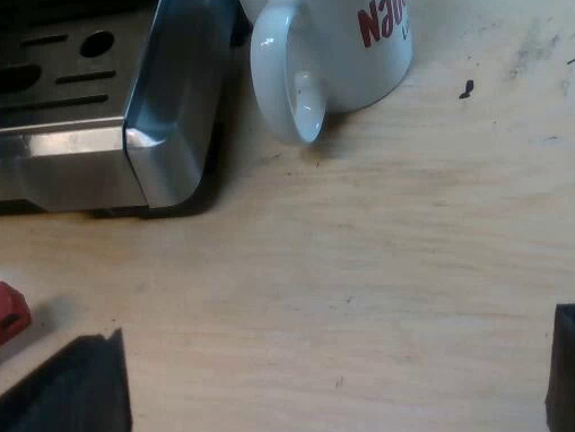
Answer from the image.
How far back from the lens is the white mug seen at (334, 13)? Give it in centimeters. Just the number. 30.7
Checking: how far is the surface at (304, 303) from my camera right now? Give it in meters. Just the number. 0.309
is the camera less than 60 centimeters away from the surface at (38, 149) Yes.
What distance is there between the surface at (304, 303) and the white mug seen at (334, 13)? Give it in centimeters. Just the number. 13.0
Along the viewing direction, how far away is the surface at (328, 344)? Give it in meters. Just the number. 0.295
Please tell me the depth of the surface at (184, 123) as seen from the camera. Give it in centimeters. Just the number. 33.1
